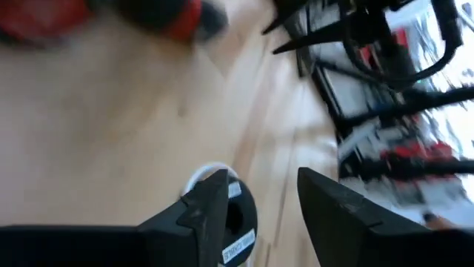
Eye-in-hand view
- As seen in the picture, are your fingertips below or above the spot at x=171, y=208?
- Above
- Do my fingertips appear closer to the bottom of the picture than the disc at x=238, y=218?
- No
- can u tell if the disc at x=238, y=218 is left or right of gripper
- Left
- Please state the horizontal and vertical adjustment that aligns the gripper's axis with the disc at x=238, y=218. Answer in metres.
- Left by 0.010 metres / down by 0.071 metres
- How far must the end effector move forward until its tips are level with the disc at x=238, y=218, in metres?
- 0.060 metres
